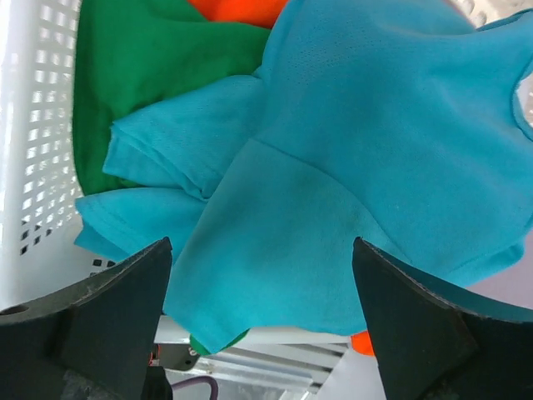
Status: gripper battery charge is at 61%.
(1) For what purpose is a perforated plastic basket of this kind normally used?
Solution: Holding or carrying laundry.
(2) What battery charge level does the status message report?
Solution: 61%.
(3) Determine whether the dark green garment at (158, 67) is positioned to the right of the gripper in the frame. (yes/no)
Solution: No
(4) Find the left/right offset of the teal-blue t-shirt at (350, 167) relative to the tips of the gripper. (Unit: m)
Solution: Right by 0.05 metres
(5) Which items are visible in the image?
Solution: A teal-blue garment, green fabric, orange fabric, a white basket and two gripper fingers are visible.
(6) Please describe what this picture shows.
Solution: A dark two-fingered gripper is positioned over a teal-blue garment, with green and orange fabric and a white perforated plastic basket also in view.
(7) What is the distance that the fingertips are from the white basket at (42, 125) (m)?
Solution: 0.14 metres
